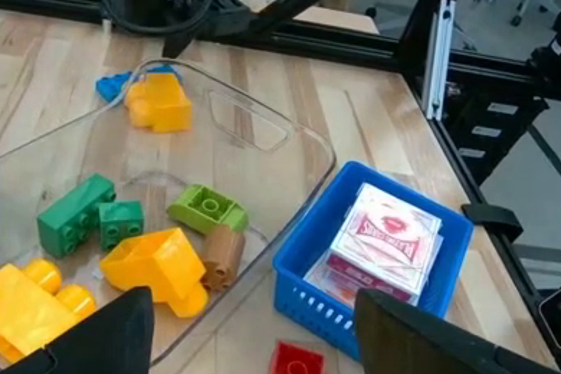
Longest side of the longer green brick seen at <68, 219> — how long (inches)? ~3 inches
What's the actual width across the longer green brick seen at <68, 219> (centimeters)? ~3 centimeters
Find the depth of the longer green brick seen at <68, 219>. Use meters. ~0.33 meters
